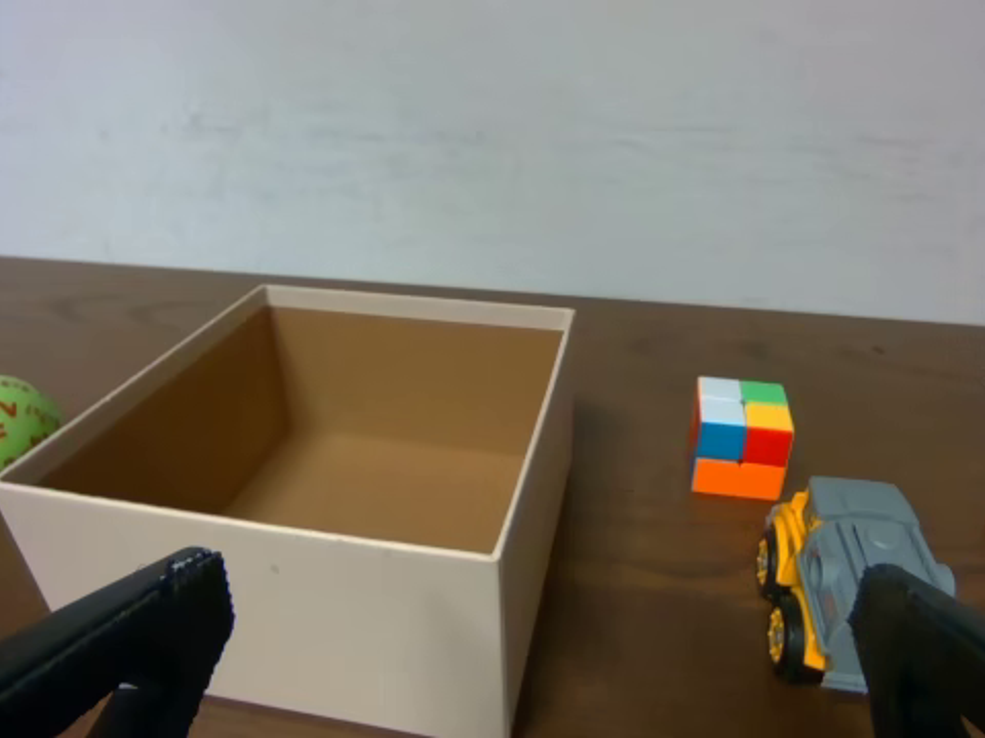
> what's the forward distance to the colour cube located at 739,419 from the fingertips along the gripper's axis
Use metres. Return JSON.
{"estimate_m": 0.243}
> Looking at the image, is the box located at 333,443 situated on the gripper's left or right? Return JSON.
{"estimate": "left"}
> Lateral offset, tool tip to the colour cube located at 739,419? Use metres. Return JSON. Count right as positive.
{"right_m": 0.108}
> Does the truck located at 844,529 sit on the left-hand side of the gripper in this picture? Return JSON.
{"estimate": false}
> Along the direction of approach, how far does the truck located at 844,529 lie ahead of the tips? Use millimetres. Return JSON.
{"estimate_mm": 139}
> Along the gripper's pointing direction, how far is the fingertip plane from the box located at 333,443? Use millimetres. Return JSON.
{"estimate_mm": 290}
